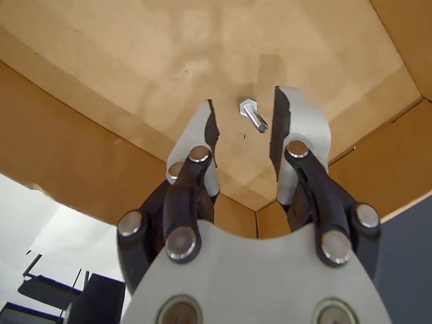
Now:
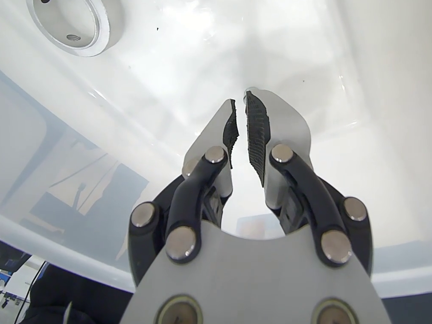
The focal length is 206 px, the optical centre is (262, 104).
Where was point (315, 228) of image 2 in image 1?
on the gripper
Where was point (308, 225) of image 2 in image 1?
on the gripper
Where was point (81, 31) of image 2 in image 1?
out of view
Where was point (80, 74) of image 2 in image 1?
out of view
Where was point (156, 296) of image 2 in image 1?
on the gripper
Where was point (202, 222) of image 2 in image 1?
on the gripper
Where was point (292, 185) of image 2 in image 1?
on the gripper
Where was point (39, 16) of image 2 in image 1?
out of view
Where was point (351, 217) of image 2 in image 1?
on the gripper
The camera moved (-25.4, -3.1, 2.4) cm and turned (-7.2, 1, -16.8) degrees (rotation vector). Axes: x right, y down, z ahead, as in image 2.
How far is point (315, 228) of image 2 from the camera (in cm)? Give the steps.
Same point in image 1: it moves with the camera, so can't triangulate
Estimated depth ~ 6.1 cm
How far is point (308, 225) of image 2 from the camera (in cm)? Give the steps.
Same point in image 1: it moves with the camera, so can't triangulate
Estimated depth ~ 6.4 cm
